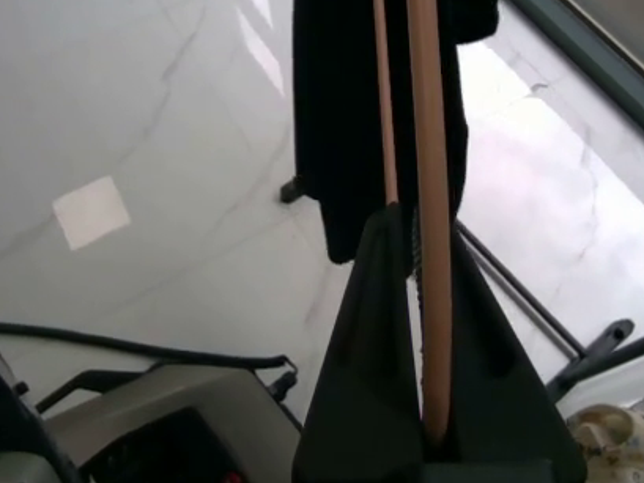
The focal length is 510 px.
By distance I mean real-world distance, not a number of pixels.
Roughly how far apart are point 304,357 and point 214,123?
0.665 m

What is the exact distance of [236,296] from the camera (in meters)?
1.166

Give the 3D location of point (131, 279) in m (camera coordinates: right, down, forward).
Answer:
(-0.424, 0.084, 1.190)

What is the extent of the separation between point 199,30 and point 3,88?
0.546 m

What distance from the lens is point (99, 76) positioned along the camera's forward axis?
1.455 m

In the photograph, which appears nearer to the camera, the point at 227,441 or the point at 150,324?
the point at 227,441

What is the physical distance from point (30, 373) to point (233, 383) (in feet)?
1.729

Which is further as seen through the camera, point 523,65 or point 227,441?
point 523,65

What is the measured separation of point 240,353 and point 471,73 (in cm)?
95.5

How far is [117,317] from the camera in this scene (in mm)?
1154

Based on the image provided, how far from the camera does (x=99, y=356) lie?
1115 millimetres

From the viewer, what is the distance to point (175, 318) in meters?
1.149

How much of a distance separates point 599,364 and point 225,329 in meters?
0.743

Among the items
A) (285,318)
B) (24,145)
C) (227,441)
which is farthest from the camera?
(24,145)

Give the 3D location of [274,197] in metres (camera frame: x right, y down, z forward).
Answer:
(-0.112, -0.109, 1.266)

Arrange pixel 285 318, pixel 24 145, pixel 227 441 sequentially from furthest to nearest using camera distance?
pixel 24 145
pixel 285 318
pixel 227 441

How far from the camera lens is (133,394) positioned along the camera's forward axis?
83.6 cm

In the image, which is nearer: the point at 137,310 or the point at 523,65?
the point at 137,310

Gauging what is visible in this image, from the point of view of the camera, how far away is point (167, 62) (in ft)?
4.819

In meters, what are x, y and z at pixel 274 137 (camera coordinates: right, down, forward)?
(-0.119, -0.270, 1.338)

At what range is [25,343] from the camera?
3.711 ft

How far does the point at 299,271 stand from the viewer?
1.184 metres

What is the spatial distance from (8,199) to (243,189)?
562 mm
